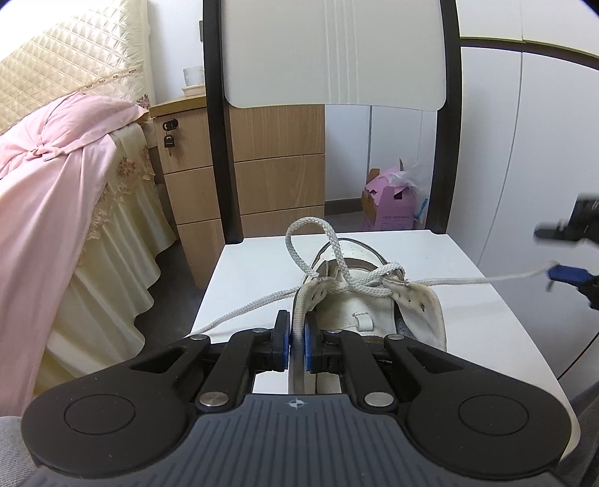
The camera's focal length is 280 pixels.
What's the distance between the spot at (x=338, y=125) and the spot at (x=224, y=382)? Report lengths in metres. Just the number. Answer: 1.15
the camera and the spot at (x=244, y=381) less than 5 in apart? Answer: yes
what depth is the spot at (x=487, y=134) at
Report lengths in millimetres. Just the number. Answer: 479
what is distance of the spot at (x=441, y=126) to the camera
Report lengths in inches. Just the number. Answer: 13
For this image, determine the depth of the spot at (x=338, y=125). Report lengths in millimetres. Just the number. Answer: 1064
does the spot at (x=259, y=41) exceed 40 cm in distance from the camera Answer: no
